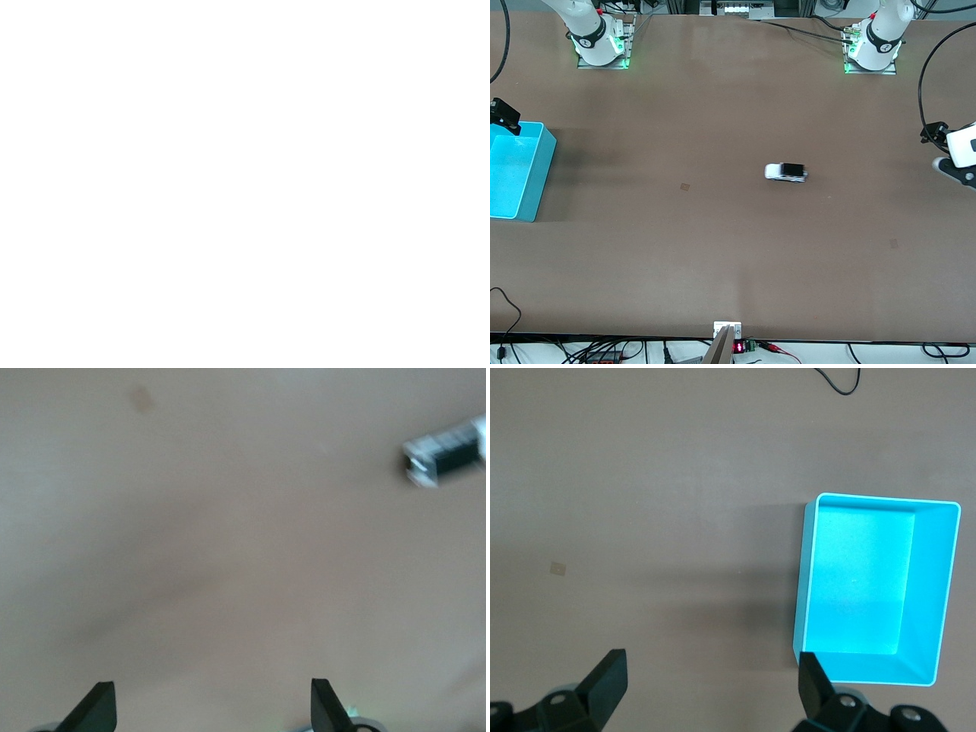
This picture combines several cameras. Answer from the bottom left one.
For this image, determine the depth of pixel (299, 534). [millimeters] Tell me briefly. Pixel (299, 534) lies at roughly 497 millimeters from the camera.
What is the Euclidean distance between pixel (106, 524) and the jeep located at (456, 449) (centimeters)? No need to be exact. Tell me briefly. Straight-line distance, pixel (106, 524) to the jeep located at (456, 449): 49 centimeters.
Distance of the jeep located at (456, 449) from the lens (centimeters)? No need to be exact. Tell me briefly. Measured from the camera, the jeep located at (456, 449) is 45 centimeters away.
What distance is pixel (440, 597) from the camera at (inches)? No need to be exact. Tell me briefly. In camera coordinates, pixel (440, 597) has a depth of 22 inches.
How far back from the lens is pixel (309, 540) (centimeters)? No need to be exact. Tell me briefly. The camera sees pixel (309, 540) at a depth of 50 centimeters.
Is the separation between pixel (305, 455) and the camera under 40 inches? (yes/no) Yes.
